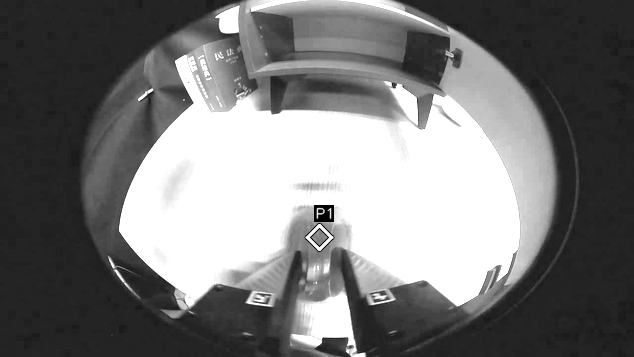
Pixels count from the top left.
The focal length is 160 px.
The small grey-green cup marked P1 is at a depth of 16 centimeters.
